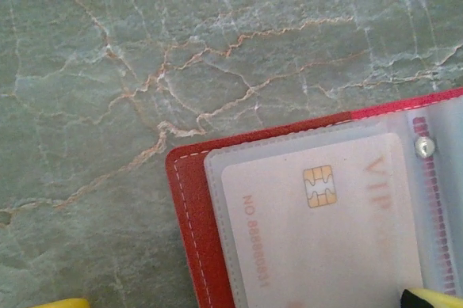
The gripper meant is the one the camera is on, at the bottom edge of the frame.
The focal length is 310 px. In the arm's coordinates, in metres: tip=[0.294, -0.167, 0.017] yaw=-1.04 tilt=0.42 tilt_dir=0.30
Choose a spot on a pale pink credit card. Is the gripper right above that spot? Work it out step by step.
Pale pink credit card: at (323, 253)
Spot straight below the gripper: (242, 300)
Offset right in the picture: about 0.026 m
Offset up in the picture: about 0.014 m
Picture right, in the arm's axes = (cos(yaw), sin(yaw)) = (cos(-1.04), sin(-1.04)) = (0.506, -0.862)
Picture up, in the arm's axes = (-sin(yaw), cos(yaw)) = (0.862, 0.506)
Move = offset right * picture right + offset up * picture up = 0.026 * (0.506, -0.862) + 0.014 * (0.862, 0.506) = (0.025, -0.015) m
Target = tip + move = (0.294, -0.167) + (0.025, -0.015) = (0.319, -0.182) m
Distance to move = sqrt(0.025^2 + (-0.015)^2) = 0.029 m
Lined up (within 0.02 m)? 0.029 >= 0.02, so no
